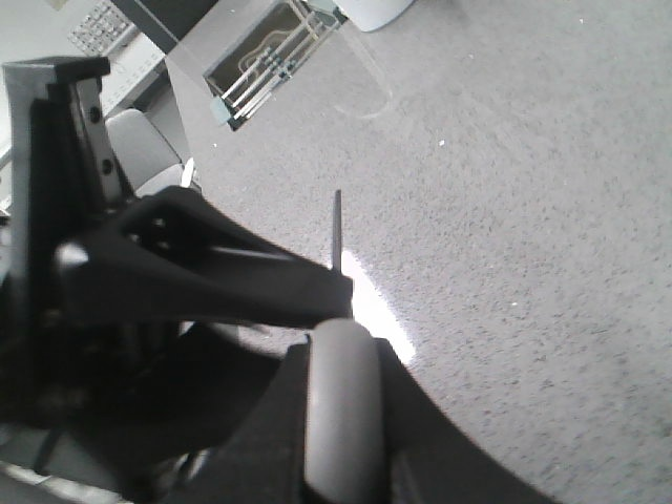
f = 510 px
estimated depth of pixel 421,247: 19.0 inches.
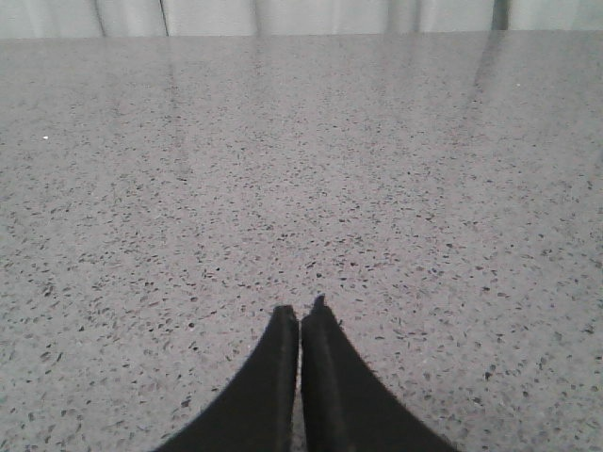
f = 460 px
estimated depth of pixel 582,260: 8.5 inches.
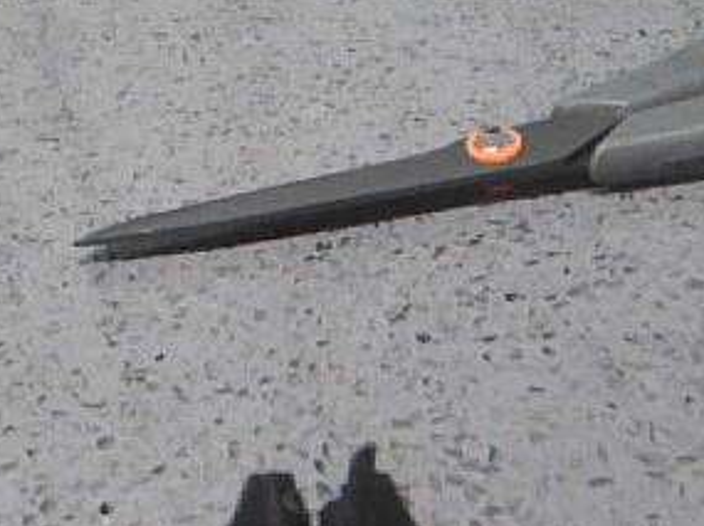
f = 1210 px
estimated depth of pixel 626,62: 10.4 inches.
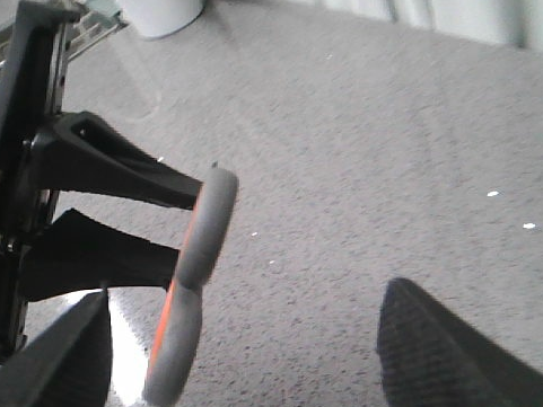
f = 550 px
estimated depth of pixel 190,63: 35.3 inches.
